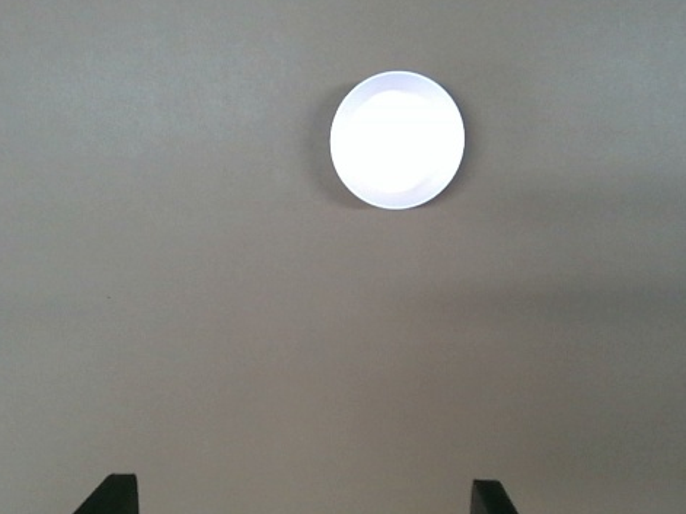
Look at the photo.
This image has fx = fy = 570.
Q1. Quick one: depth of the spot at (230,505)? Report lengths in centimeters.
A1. 63.6 centimeters

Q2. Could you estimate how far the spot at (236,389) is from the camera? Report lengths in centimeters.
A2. 60.9 centimeters

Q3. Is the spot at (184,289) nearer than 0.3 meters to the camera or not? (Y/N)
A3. N

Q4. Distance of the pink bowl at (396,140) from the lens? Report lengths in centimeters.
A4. 55.1 centimeters

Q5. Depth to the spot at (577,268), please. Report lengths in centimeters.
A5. 57.0 centimeters

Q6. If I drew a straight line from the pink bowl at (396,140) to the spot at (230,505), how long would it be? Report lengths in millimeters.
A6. 449 millimeters

